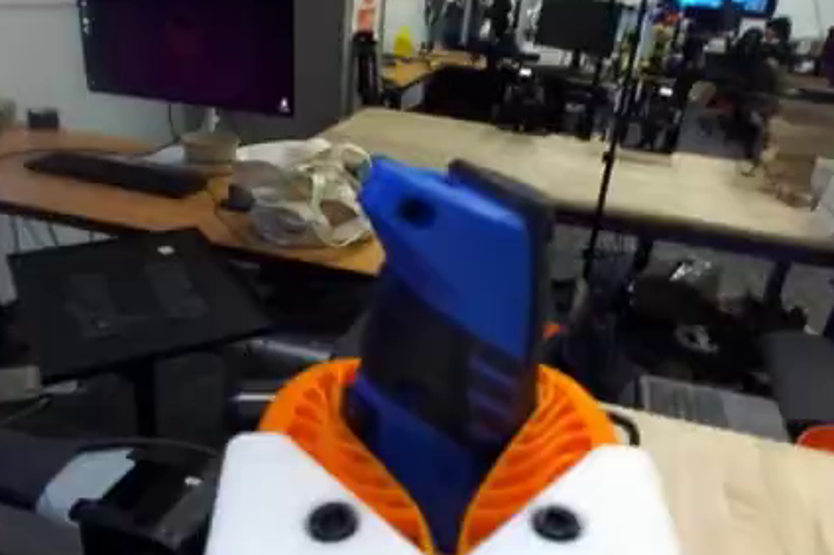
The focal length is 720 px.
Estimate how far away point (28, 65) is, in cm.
214.3
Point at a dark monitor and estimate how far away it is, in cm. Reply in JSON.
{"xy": [187, 38], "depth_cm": 174.8}
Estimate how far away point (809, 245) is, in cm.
214.1
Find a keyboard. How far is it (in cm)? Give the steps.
Location: (152, 178)
Endpoints: (33, 158), (203, 187)
Span in the image = sqrt((203 - 33)**2 + (187 - 158)**2) = 172 px
Real span ~ 40.9 cm
Distance from the camera = focal length * real span / span in the image = 720 * 40.9 / 172 = 171.2 cm
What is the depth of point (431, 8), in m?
4.176
